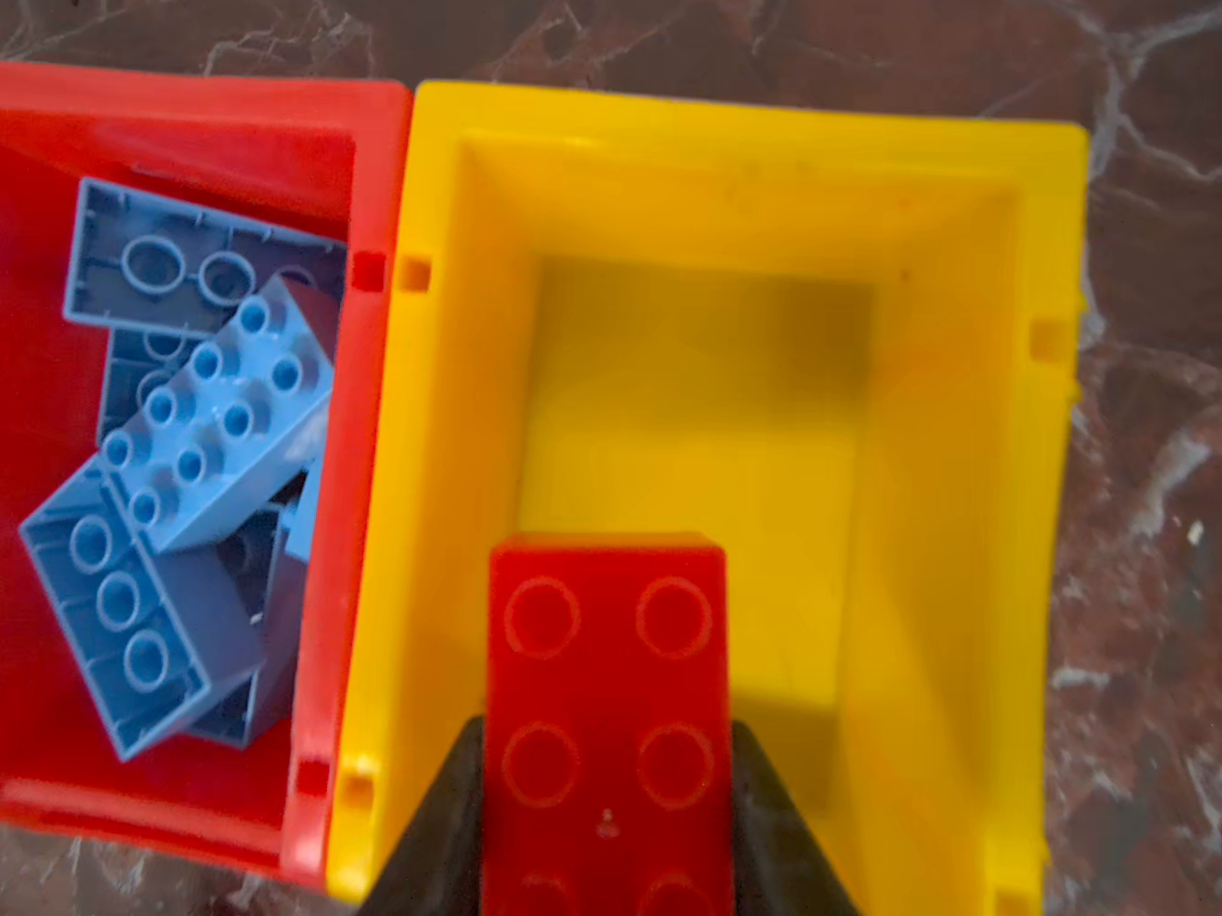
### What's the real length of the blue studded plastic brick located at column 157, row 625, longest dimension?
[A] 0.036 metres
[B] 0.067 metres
[B] 0.067 metres

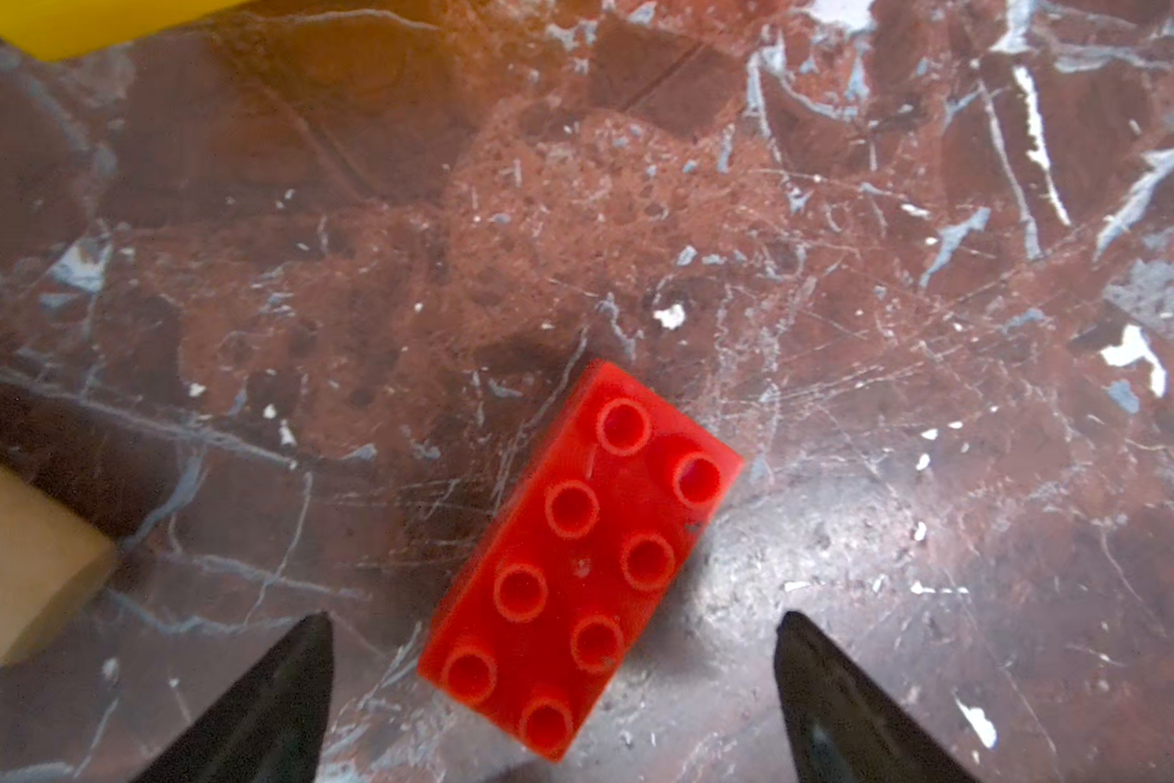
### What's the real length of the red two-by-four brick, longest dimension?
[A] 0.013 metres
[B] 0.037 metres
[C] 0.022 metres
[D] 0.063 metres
[D] 0.063 metres

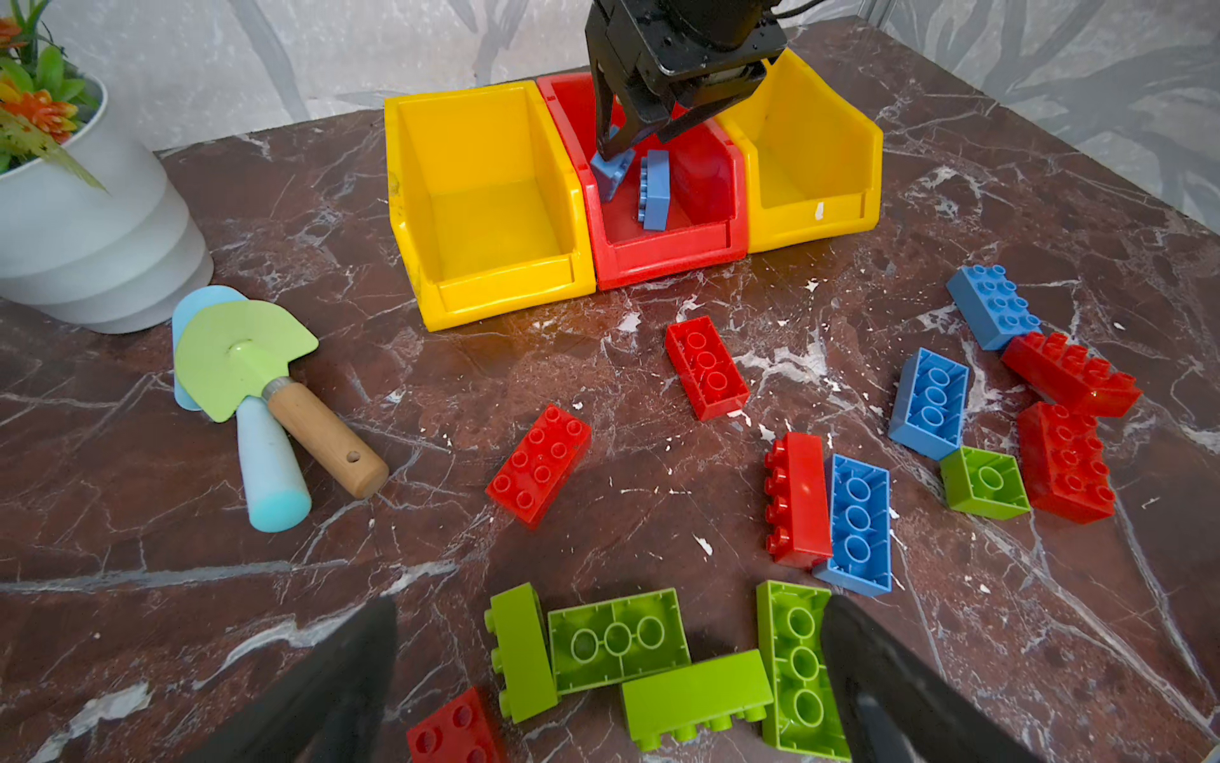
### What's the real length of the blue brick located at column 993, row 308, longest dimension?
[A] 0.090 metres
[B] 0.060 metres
[B] 0.060 metres

